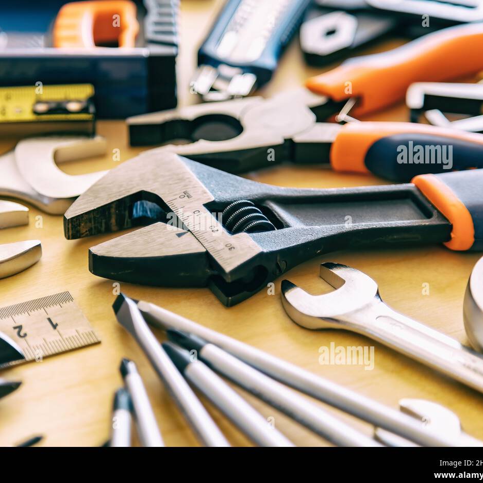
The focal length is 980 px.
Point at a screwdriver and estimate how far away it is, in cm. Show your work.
Location: (226, 398)
Endpoints: (163, 343), (293, 445)
Size in pixels = sqrt((293 - 163)^2 + (445 - 343)^2) = 165 px
True size: about 4.5 cm
Depth = focal length * true size / size in pixels = 980 * 4.5 / 165 = 26.7 cm
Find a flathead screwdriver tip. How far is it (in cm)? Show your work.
Location: (185, 339)
Endpoints: (166, 332), (204, 345)
Size in pixels = sqrt((204 - 166)^2 + (345 - 332)^2) = 40 px
True size: about 1.2 cm
Depth = focal length * true size / size in pixels = 980 * 1.2 / 40 = 29.4 cm
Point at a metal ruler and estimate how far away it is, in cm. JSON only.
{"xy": [43, 326], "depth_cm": 29.9}
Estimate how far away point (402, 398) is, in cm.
28.1
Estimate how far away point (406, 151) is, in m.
0.350
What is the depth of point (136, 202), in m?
0.335
